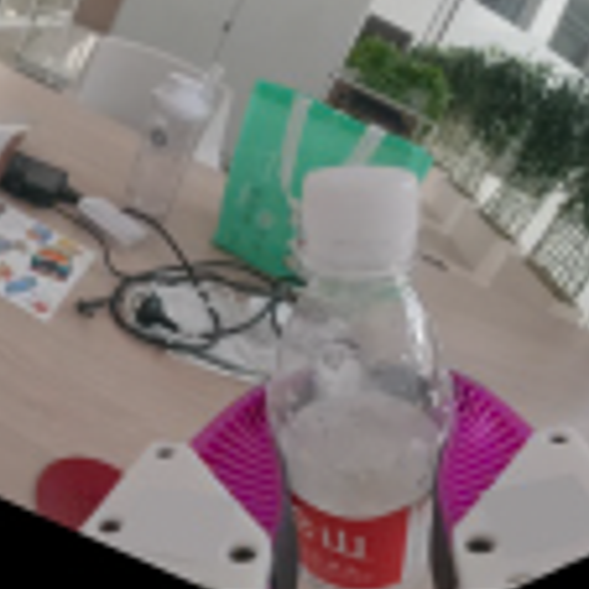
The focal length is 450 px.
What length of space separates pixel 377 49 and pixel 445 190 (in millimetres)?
1999

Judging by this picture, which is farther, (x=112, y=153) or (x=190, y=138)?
(x=112, y=153)

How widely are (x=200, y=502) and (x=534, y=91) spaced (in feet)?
12.835

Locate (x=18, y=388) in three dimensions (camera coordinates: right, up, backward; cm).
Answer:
(-23.0, -9.1, -31.9)

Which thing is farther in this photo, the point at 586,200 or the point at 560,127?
the point at 560,127

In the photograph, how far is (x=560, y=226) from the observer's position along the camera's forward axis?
8.983 ft

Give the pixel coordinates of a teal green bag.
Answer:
[304, 169]

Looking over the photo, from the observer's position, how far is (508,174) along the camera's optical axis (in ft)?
11.182

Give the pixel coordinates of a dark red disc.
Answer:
[75,487]

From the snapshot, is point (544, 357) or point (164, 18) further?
point (164, 18)

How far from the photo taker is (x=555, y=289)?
260.3cm

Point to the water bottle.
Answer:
(362, 388)

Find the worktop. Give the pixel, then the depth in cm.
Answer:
(91,310), 43.4 cm

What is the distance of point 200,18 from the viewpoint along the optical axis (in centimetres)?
240.9

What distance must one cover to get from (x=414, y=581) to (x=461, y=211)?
3.749 metres

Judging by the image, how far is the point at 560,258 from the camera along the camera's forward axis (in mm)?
2715

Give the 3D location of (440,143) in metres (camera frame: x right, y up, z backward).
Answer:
(1.574, 1.614, -4.564)

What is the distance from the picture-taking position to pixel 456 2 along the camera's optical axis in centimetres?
554.3

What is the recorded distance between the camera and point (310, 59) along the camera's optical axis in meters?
2.525

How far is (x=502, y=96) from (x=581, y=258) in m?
1.834

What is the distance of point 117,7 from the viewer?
2.453m
